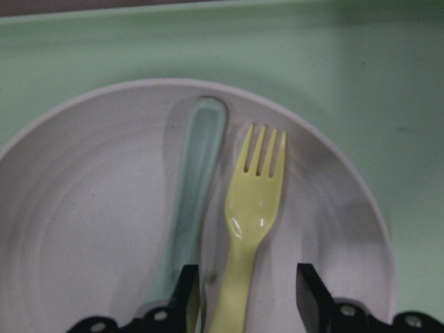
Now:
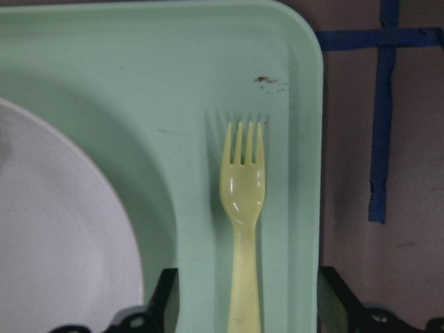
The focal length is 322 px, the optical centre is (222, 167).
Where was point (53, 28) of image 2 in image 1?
[292, 22]
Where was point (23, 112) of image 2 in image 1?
[284, 111]
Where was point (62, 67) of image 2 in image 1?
[299, 64]
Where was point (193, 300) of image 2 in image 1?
hidden
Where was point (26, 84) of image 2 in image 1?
[258, 84]
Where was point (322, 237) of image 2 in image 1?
out of view
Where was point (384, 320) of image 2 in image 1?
on the gripper
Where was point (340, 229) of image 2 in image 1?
out of view
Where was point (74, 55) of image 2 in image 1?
[312, 51]
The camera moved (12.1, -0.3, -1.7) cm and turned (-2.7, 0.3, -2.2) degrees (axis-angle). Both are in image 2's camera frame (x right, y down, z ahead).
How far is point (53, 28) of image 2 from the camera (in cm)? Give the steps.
In image 1: (292, 22)
Lens distortion: small
Without the rotation = (292, 22) rotated by (2.7, -0.3, 2.2) degrees = (298, 6)
Disparity in x = 298 - 53 = 245 px
Pixels from centre = 298 - 222 = 76 px
Depth = (focal length * move right - pixels from centre * move ahead) / disparity = (322 * 12.1 - 76 * (-1.7)) / 245 = (3896.2 - (-129.2)) / 245 = 4025.4 / 245 = 16.4 cm
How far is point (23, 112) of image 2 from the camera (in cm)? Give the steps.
In image 1: (284, 111)
Lens distortion: small
Without the rotation = (284, 111) rotated by (2.7, -0.3, 2.2) degrees = (285, 98)
Disparity in x = 285 - 23 = 262 px
Pixels from centre = 285 - 222 = 63 px
Depth = (focal length * move right - pixels from centre * move ahead) / disparity = (322 * 12.1 - 63 * (-1.7)) / 262 = (3896.2 - (-107.1)) / 262 = 4003.3 / 262 = 15.3 cm
